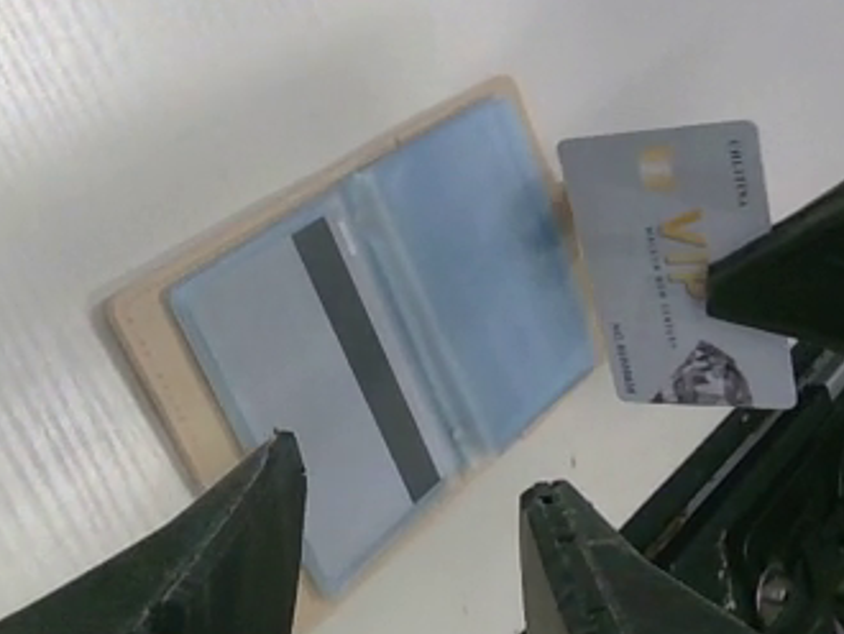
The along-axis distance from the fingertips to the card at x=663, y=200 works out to 12.2 centimetres.
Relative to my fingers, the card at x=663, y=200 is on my right.
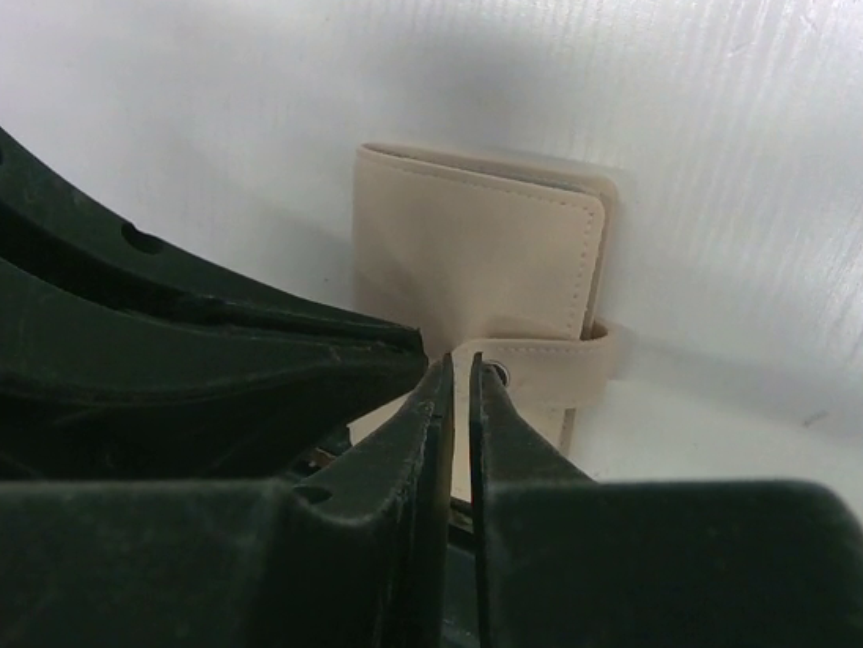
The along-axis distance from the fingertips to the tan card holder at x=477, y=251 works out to 4.2 centimetres.
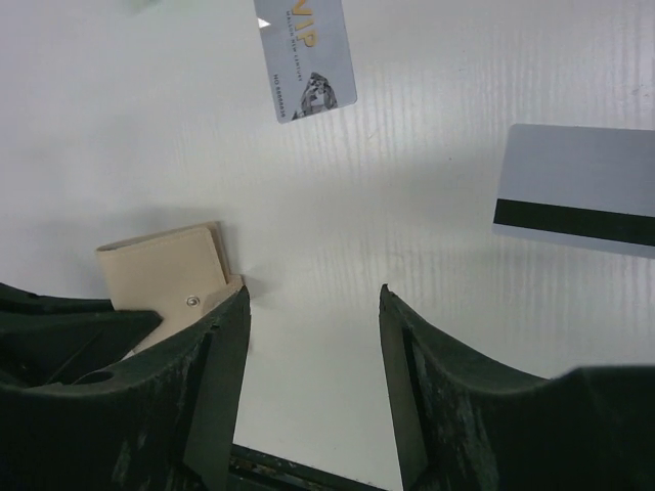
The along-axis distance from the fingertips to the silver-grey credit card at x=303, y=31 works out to 15.6 centimetres.
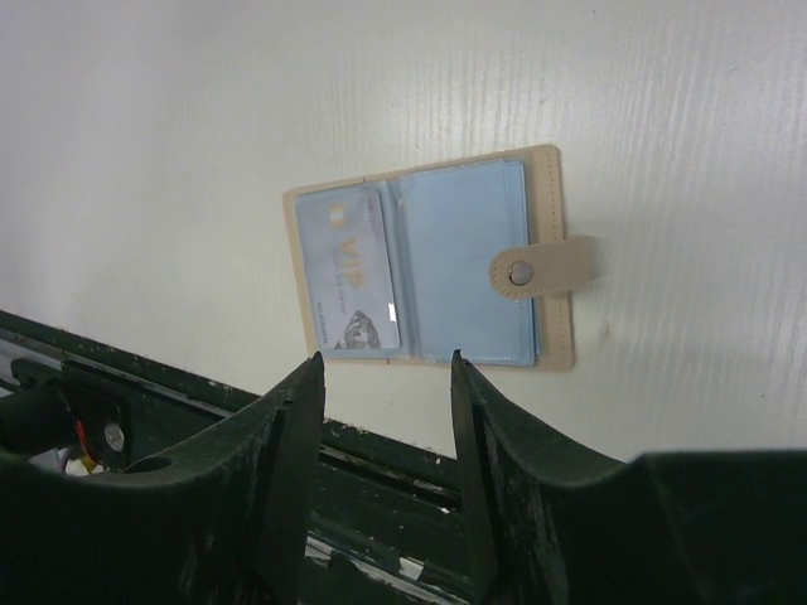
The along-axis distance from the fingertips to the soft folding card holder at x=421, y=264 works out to 9.8 centimetres.
